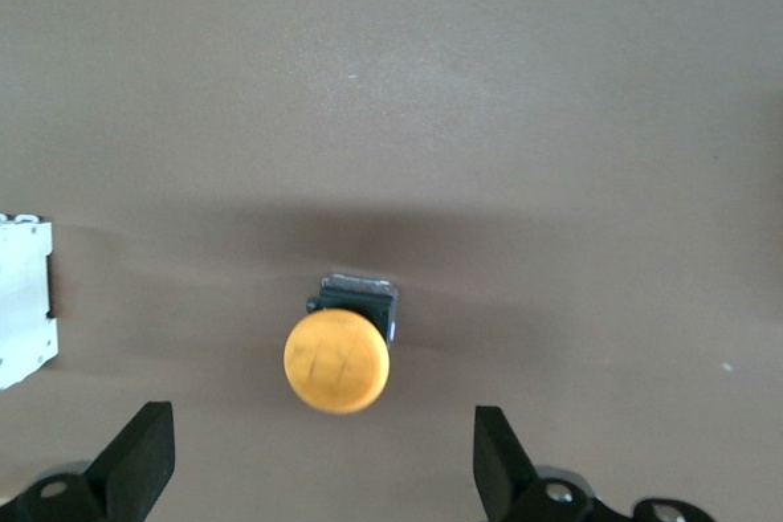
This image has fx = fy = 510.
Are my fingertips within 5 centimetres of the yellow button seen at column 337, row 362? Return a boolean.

true

